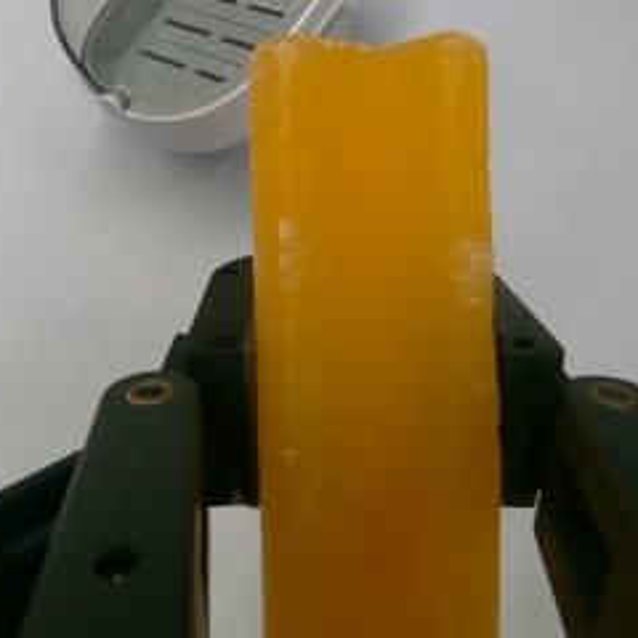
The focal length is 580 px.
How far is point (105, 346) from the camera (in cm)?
22.4
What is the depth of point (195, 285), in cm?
22.8
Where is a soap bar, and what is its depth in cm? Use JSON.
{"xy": [370, 333], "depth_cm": 7.8}
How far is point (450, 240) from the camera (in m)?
0.079
